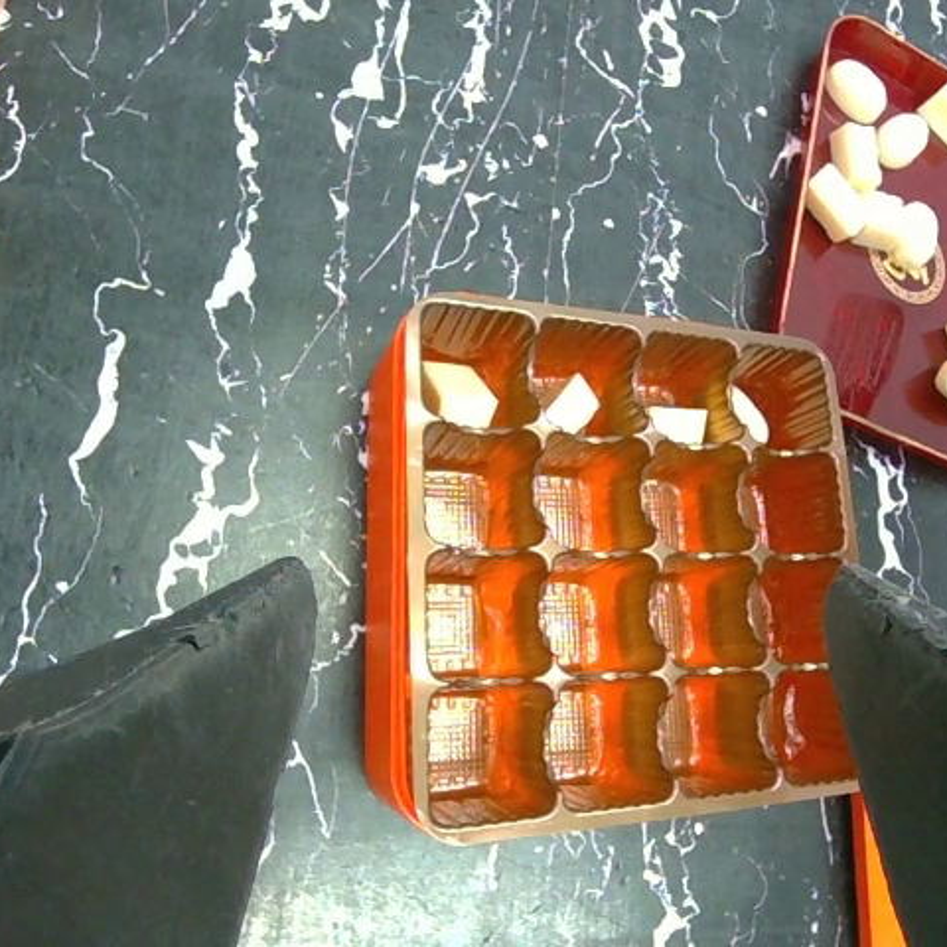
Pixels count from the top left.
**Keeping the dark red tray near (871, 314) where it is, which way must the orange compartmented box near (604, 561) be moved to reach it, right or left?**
Right

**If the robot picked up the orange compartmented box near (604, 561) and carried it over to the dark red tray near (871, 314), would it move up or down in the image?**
Up

